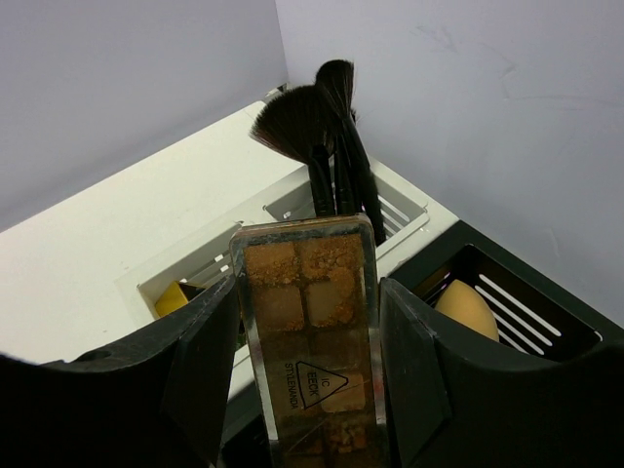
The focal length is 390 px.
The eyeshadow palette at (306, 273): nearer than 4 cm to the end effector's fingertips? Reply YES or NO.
YES.
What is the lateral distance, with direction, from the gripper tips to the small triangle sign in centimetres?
0.4 cm right.
